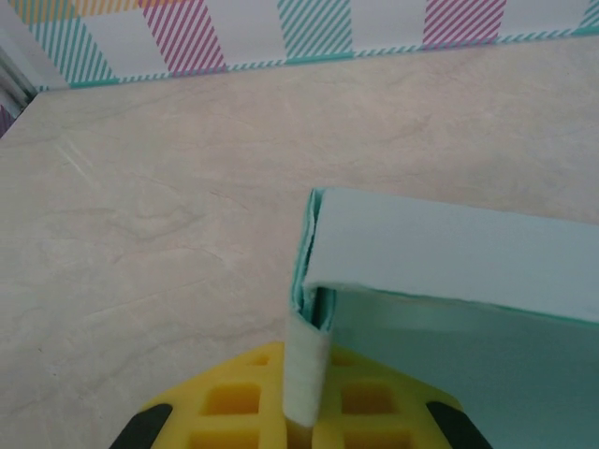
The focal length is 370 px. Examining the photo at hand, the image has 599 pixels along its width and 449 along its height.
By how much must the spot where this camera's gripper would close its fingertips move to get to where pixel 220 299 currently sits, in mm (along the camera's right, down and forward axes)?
(-58, 22, 191)

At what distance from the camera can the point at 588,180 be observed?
29.1cm

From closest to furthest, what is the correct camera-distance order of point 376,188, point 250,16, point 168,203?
point 376,188, point 168,203, point 250,16

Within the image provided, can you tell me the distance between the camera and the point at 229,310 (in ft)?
0.911

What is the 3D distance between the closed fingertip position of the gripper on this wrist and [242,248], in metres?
0.222

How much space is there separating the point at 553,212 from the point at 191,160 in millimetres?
332

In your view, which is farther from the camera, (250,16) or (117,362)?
(250,16)

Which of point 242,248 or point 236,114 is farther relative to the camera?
point 236,114

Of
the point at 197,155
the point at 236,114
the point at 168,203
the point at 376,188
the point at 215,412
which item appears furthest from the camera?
the point at 236,114

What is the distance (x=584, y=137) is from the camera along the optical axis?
1.044 ft

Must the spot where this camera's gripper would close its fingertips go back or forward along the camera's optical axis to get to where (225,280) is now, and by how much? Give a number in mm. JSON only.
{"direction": "forward", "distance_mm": 201}

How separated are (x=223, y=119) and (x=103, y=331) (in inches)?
10.08

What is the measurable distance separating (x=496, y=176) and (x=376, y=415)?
30.4cm

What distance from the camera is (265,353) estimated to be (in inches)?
3.32

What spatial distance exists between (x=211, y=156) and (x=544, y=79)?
0.351m

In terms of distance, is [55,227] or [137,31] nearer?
[55,227]

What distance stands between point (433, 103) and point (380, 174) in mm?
113

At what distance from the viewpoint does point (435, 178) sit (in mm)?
319

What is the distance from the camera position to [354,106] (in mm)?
396

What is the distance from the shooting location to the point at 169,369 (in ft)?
0.846

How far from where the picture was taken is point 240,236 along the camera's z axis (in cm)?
31.8

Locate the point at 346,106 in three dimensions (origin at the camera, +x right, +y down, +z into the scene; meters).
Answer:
(0.057, -0.130, 0.398)

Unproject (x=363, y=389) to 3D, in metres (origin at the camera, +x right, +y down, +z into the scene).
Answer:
(0.013, 0.032, 0.071)

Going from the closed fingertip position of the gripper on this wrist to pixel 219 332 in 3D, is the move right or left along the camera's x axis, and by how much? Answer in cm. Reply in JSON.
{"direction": "left", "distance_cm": 5.5}

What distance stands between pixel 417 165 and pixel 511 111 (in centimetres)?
11.4

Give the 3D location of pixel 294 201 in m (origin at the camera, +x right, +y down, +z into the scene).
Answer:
(0.000, -0.022, 0.330)

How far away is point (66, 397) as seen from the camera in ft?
0.848
